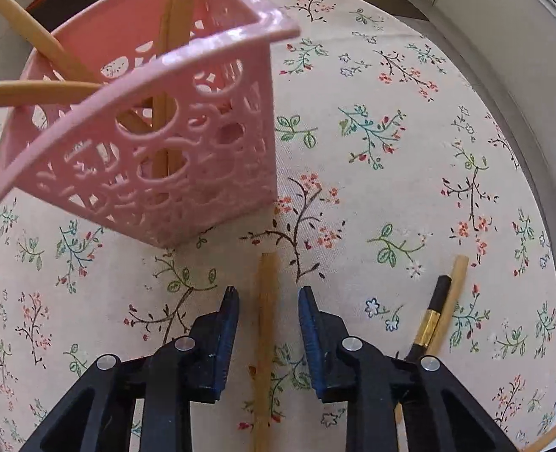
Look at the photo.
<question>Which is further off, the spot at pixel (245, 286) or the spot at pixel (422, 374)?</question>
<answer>the spot at pixel (245, 286)</answer>
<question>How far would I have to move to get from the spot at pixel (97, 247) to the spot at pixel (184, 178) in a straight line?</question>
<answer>approx. 0.099 m</answer>
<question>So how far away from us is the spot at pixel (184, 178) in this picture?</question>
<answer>approx. 0.078 m</answer>
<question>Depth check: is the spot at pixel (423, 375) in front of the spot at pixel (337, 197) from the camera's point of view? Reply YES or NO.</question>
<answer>YES</answer>
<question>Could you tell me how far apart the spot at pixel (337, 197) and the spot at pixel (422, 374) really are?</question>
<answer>approx. 0.098 m</answer>
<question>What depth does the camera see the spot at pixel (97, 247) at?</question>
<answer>approx. 0.131 m</answer>
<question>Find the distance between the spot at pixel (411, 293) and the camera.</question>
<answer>approx. 0.126 m</answer>
